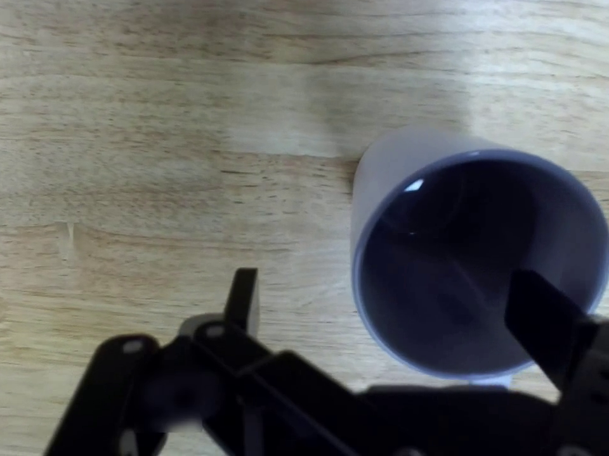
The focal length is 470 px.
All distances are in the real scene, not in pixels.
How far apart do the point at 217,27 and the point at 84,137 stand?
0.338 ft

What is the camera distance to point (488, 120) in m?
0.263

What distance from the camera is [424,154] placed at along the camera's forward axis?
0.160 metres

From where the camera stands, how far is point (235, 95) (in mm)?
264

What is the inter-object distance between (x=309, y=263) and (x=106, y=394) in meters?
0.209

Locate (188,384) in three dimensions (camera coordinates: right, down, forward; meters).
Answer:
(-0.028, 0.038, 0.113)

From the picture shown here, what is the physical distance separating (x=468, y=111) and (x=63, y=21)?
22.9 centimetres

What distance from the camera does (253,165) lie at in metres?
0.277

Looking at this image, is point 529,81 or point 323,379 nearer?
point 323,379

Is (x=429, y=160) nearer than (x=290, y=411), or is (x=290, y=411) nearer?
(x=290, y=411)

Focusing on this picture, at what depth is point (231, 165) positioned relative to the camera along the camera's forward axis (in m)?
0.278

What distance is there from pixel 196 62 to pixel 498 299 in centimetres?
19.8

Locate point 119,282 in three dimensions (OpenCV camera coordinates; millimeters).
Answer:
(-123, 36, 307)

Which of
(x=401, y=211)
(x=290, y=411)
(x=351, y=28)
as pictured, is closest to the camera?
(x=290, y=411)

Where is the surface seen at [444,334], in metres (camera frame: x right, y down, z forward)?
(0.055, 0.042, 0.185)

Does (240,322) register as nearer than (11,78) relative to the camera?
Yes

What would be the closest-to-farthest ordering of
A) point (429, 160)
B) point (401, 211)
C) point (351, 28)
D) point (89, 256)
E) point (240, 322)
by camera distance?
point (240, 322)
point (429, 160)
point (351, 28)
point (401, 211)
point (89, 256)

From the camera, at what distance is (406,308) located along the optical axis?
0.197 m

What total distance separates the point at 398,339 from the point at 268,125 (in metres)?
0.151

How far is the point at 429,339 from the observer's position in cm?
18.1

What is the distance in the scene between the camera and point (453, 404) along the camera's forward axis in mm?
93

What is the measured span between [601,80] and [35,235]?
347mm

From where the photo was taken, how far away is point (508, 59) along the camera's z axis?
0.826 ft
